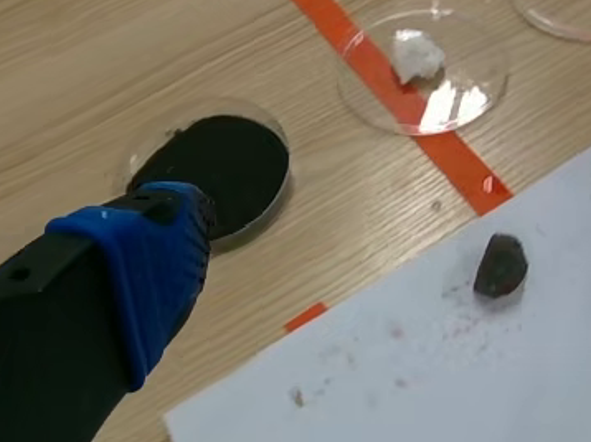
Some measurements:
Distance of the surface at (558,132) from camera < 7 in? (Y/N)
N
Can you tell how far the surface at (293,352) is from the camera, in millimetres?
275 mm
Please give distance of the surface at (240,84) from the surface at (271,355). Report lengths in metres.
0.157 m
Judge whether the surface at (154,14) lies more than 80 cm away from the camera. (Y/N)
N
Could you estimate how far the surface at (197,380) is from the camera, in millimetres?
279 mm
